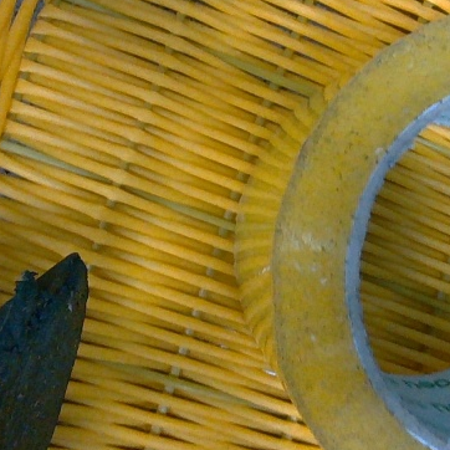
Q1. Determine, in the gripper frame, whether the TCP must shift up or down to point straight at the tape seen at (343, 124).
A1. Up

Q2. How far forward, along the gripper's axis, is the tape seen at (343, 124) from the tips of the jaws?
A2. 0.8 centimetres

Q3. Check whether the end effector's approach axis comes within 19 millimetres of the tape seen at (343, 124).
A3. No

